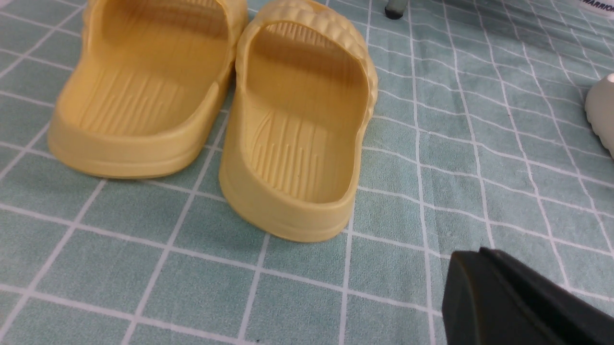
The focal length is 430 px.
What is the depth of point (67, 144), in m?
0.221
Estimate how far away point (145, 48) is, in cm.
31.2
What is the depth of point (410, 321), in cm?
22.7
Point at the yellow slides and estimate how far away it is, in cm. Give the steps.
Position in the image: (288, 125)
Edges: (231, 110), (366, 130)
Span in the image = √((366 - 231)² + (130 - 110)²) = 136 px
Physical span ≈ 9.1 cm
Depth = focal length × physical span / span in the image = 430 × 9.1 / 136 = 28.8 cm
